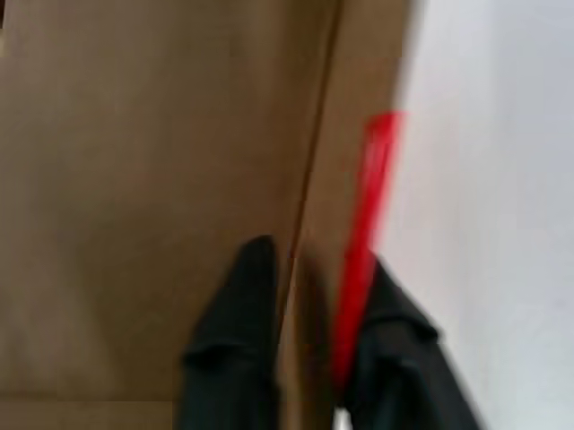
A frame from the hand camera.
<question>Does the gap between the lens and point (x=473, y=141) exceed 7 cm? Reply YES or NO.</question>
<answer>YES</answer>
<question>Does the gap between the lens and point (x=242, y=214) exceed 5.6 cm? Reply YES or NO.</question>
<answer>YES</answer>
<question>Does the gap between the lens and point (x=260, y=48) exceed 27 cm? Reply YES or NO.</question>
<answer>NO</answer>
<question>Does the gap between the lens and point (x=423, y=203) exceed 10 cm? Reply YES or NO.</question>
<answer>YES</answer>
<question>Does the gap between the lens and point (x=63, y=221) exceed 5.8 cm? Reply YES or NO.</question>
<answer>YES</answer>
